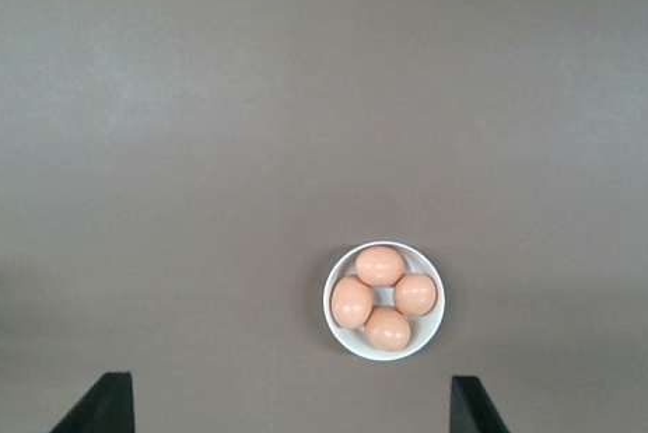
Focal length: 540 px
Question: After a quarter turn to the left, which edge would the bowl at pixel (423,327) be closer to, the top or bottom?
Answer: Top.

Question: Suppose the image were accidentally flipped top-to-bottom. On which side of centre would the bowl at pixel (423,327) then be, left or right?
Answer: Right.

